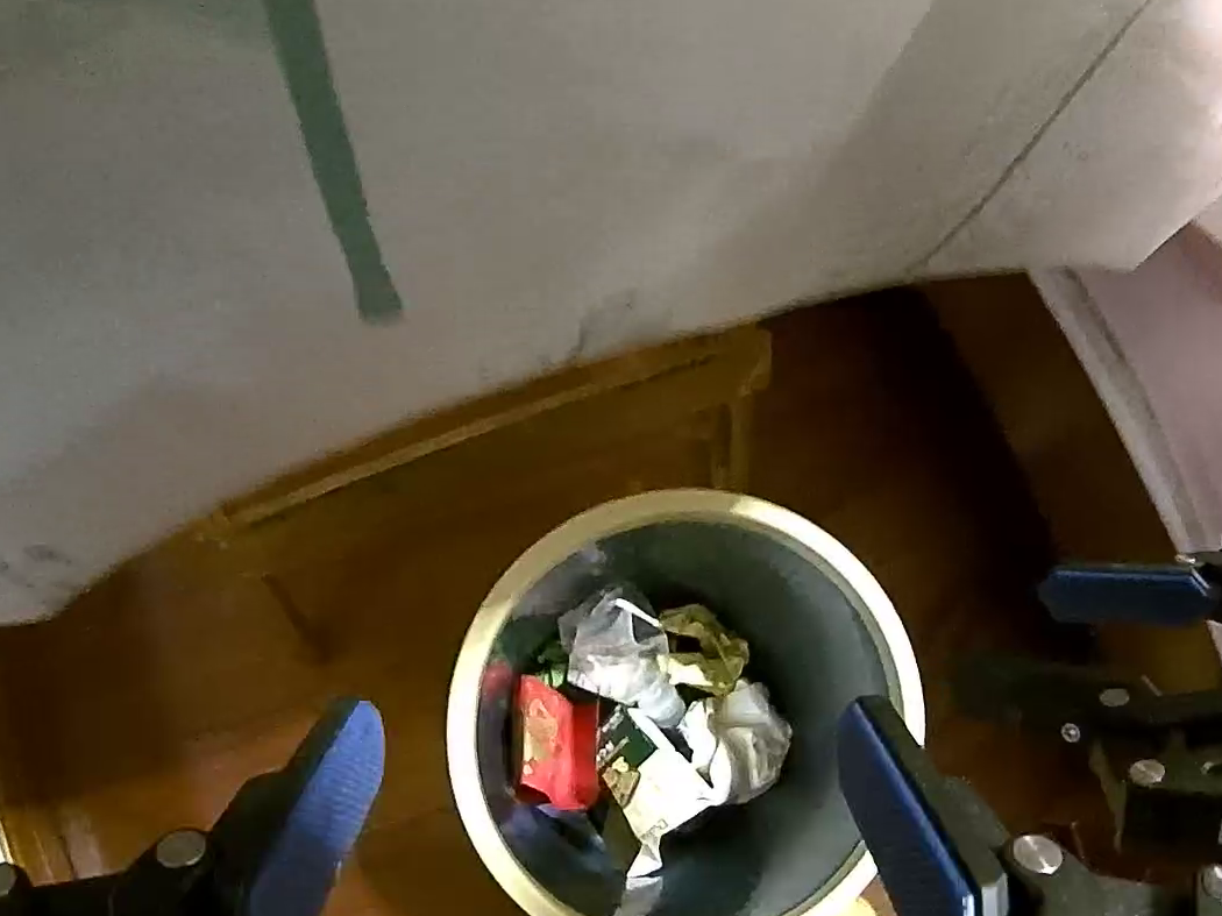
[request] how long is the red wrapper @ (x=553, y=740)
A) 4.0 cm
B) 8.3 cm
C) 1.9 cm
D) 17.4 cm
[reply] B)
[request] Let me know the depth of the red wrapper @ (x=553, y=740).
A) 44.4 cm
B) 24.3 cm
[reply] A)
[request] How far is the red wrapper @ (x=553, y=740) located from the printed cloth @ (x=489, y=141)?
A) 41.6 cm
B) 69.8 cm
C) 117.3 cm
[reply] A)
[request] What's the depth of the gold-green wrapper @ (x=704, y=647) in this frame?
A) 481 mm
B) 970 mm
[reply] A)
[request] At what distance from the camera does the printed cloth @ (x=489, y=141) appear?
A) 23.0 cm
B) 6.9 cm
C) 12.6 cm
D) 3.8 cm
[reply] B)
